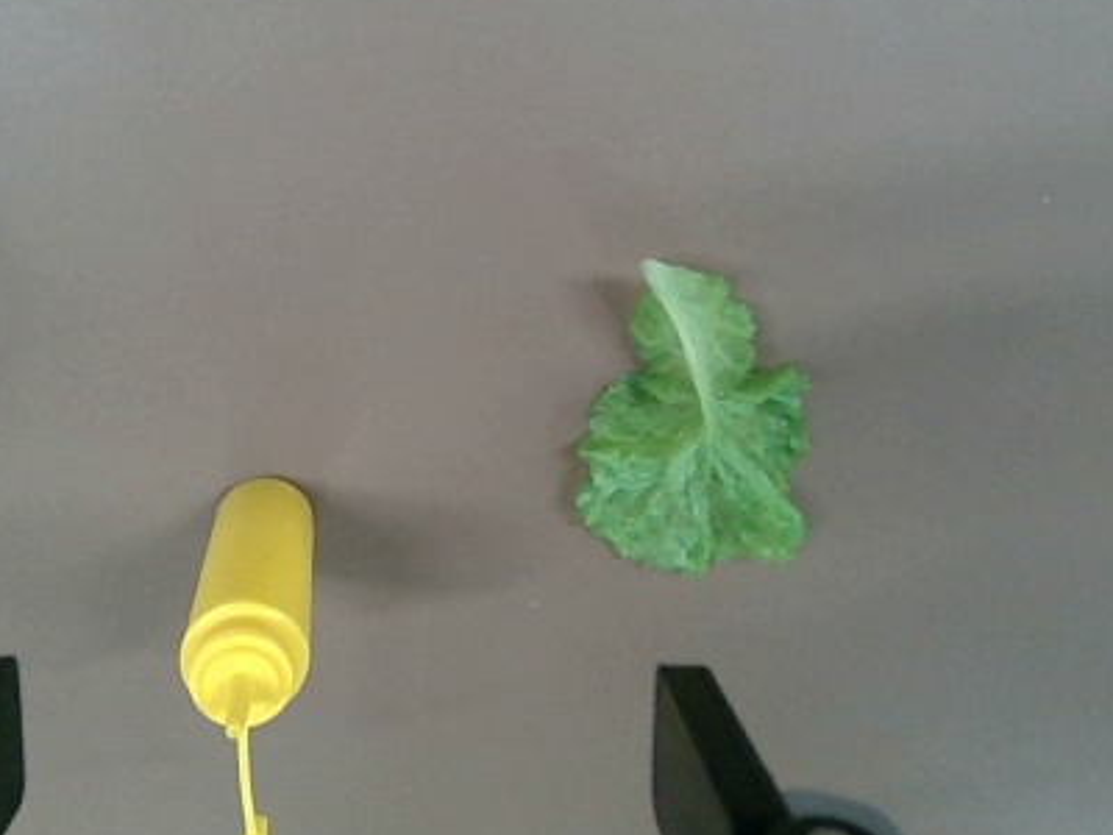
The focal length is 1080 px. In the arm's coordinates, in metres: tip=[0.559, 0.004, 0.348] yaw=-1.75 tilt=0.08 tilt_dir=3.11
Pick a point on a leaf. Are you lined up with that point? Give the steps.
Leaf: at (694, 446)
Spot straight below the gripper: (379, 282)
Offset right in the image: about 0.146 m
Offset up in the image: about -0.077 m
Image right, in the arm's axes = (cos(yaw), sin(yaw)) = (cos(-1.75), sin(-1.75)) = (-0.178, -0.984)
Image up, in the arm's axes = (-sin(yaw), cos(yaw)) = (0.984, -0.178)
Move = offset right * image right + offset up * image up = 0.146 * (-0.178, -0.984) + (-0.077) * (0.984, -0.178) = (-0.102, -0.130) m
New position = tip + move = (0.559, 0.004) + (-0.102, -0.130) = (0.457, -0.126) m
Distance to move = sqrt((-0.102)^2 + (-0.130)^2) = 0.165 m
Lined up (within 0.02 m)? 0.165 >= 0.02, so no
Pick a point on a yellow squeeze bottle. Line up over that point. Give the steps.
Yellow squeeze bottle: at (249, 641)
Spot straight below the gripper: (379, 282)
Offset right in the image: about -0.047 m
Offset up in the image: about -0.105 m
Image right, in the arm's axes = (cos(yaw), sin(yaw)) = (cos(-1.75), sin(-1.75)) = (-0.178, -0.984)
Image up, in the arm's axes = (-sin(yaw), cos(yaw)) = (0.984, -0.178)
Move = offset right * image right + offset up * image up = -0.047 * (-0.178, -0.984) + (-0.105) * (0.984, -0.178) = (-0.095, 0.065) m
New position = tip + move = (0.559, 0.004) + (-0.095, 0.065) = (0.464, 0.069) m
Distance to move = sqrt((-0.095)^2 + 0.065^2) = 0.115 m
Lined up to begin with (within 0.02 m)? 0.115 >= 0.02, so no
